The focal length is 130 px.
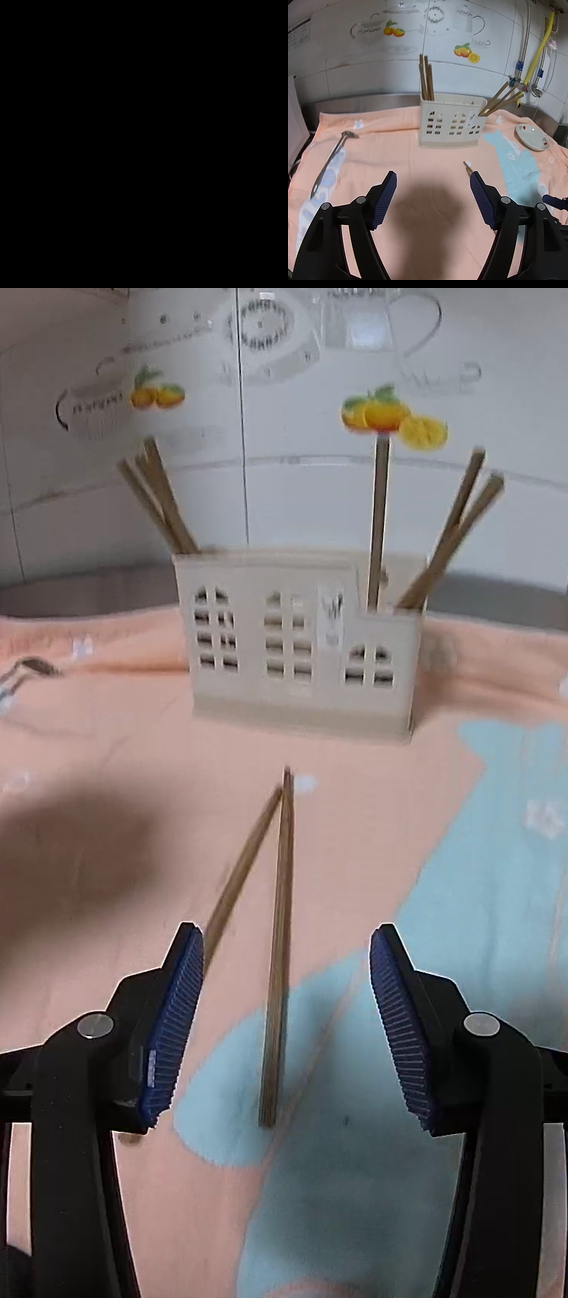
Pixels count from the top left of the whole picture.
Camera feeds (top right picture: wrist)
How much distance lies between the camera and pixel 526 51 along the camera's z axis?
348mm

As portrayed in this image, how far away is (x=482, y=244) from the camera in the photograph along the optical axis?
178 mm

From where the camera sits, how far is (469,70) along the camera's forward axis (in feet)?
1.315

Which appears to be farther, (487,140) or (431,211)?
(487,140)

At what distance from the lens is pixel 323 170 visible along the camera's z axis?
25.4cm

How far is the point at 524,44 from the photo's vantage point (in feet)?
0.988

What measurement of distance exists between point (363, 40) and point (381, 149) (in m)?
0.337

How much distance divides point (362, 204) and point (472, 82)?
1.594 ft

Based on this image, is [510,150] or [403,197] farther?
[510,150]

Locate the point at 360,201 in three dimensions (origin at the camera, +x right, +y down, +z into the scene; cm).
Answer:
(-4.4, 3.9, 7.1)

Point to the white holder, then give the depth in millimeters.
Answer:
(450,123), 337 millimeters

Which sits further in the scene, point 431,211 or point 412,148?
point 412,148

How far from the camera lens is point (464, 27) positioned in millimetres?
298

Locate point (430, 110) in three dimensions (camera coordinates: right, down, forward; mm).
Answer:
(5, -71, 310)

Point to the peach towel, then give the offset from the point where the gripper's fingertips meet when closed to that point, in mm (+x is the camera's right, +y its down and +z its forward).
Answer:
(393, 151), offset (-100, -3, 227)

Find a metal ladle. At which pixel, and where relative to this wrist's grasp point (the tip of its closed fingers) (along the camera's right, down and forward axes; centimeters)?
(332, 156), offset (-26.6, 1.1, 16.0)

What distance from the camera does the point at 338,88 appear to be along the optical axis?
1.160 ft

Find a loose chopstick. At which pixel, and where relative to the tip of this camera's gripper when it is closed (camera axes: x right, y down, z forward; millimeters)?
(467, 167), offset (100, 38, 205)

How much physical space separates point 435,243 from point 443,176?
0.532 feet

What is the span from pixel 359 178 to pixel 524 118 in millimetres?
699

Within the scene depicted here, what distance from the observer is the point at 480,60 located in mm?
380

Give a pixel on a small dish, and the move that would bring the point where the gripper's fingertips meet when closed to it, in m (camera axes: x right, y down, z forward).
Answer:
(533,138), offset (0.478, -0.042, 0.337)
